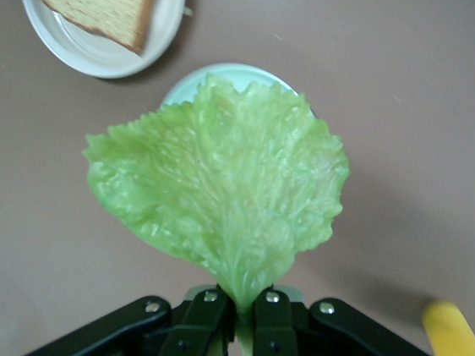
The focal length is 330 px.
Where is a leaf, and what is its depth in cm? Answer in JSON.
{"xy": [220, 187], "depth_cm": 12.3}
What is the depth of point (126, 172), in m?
0.123
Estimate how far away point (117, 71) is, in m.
0.374
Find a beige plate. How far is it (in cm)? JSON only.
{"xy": [106, 56], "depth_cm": 38.3}
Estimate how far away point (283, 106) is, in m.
0.127
